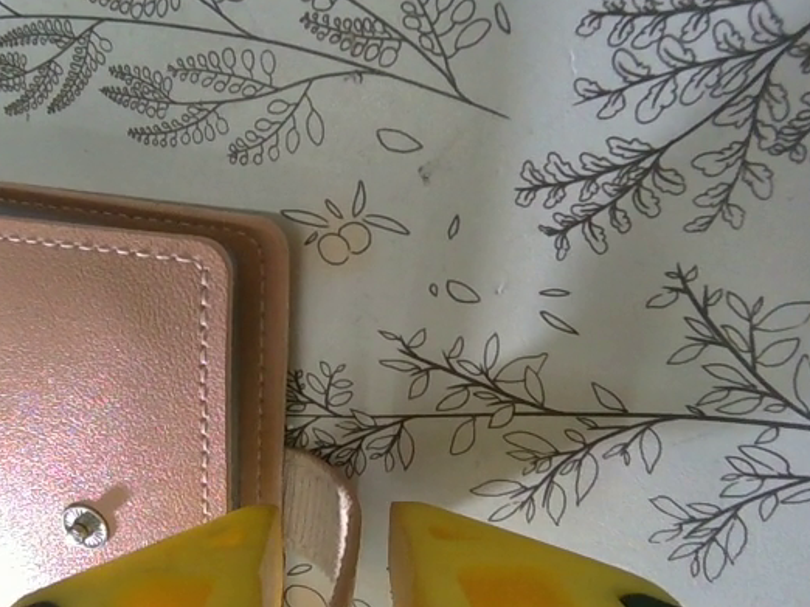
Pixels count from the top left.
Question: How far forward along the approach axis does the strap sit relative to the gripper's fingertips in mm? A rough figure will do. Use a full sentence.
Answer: In the gripper's forward direction, the gap from the tips to the strap measures 13 mm.

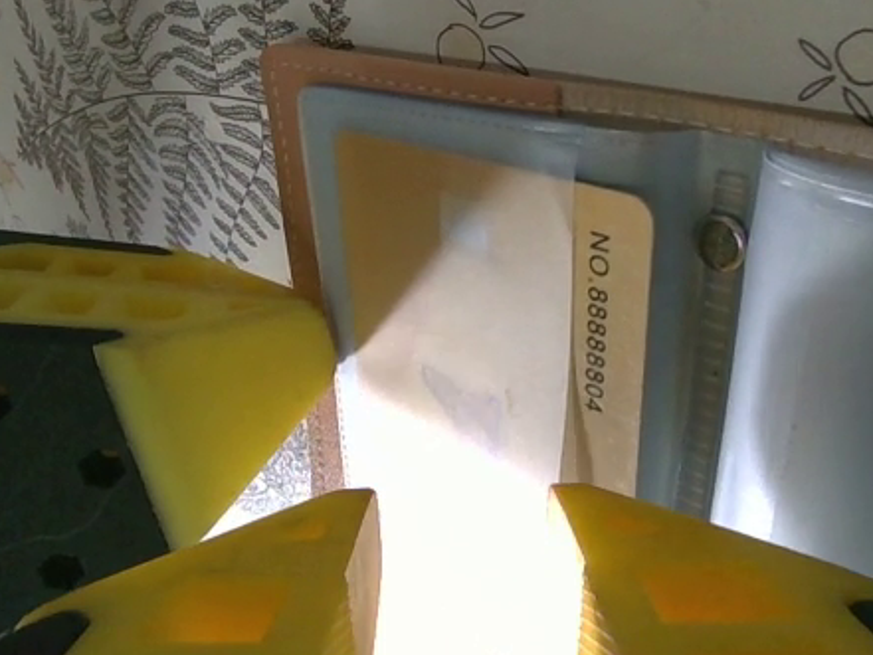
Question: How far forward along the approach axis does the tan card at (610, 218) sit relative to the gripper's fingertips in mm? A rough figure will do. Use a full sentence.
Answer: In the gripper's forward direction, the gap from the tips to the tan card at (610, 218) measures 15 mm.

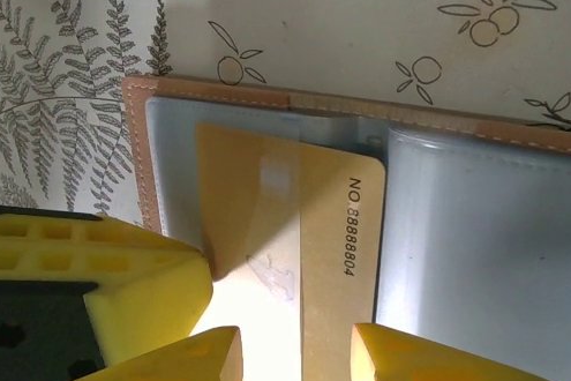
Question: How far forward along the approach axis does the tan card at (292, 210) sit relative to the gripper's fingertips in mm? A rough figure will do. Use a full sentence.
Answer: In the gripper's forward direction, the gap from the tips to the tan card at (292, 210) measures 29 mm.

